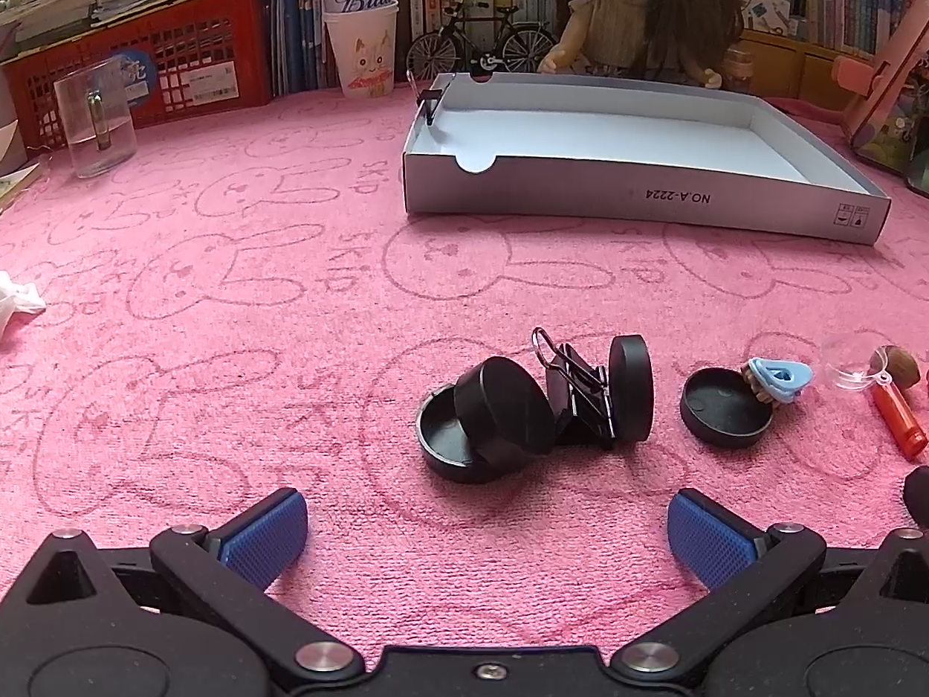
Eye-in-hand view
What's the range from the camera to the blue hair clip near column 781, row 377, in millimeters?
Maybe 186 millimeters.
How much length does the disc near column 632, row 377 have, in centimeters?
3.3 centimeters or so.
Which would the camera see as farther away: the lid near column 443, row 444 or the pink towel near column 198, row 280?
It's the pink towel.
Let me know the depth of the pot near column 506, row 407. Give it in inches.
Estimated at 6.1 inches.
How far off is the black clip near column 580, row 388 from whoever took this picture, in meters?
0.173 meters or so.
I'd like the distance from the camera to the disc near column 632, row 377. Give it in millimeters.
Around 157 millimeters.
